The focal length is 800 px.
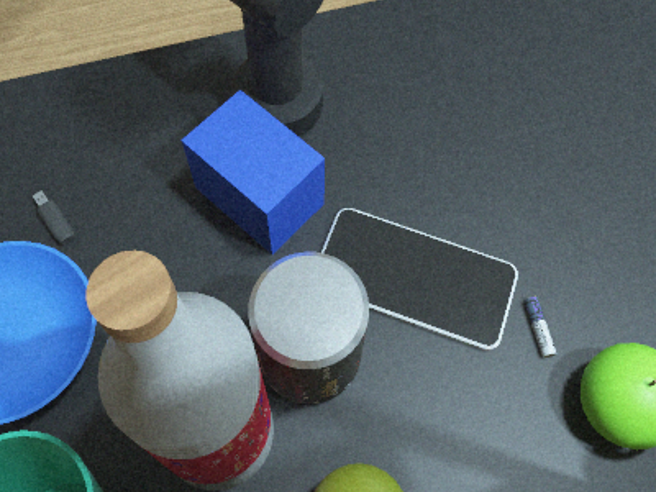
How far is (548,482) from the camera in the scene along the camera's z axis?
0.56 meters

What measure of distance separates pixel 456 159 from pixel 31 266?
1.117 feet

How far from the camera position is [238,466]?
0.50 m

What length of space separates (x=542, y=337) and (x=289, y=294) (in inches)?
8.15

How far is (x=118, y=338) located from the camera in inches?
11.89

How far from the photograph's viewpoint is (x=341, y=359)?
48.6cm

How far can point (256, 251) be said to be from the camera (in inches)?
24.55

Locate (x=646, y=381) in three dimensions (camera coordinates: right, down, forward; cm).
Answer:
(20.7, 8.7, 52.4)

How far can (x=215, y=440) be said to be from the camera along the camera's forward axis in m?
0.40

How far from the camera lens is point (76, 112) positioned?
2.193ft

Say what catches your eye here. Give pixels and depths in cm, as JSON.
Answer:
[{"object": "plug", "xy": [54, 218], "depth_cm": 62.0}, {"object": "block", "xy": [256, 171], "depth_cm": 56.3}, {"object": "bottle", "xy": [179, 374], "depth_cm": 35.2}]

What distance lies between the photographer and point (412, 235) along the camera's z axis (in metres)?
0.62

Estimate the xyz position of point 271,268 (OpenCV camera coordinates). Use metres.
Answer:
(-0.035, 0.013, 0.503)
